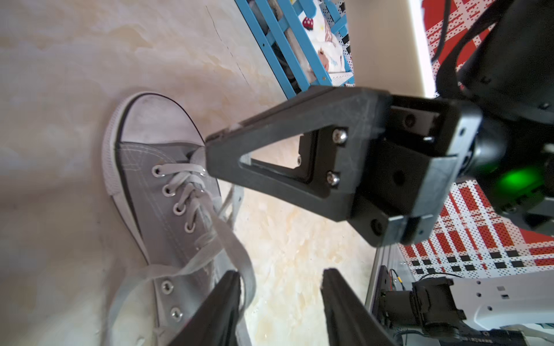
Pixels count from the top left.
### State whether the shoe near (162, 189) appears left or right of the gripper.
Left

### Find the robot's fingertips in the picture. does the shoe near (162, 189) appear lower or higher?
Higher

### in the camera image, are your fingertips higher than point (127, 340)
Yes

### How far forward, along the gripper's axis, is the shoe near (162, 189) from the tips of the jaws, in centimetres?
6.5 cm

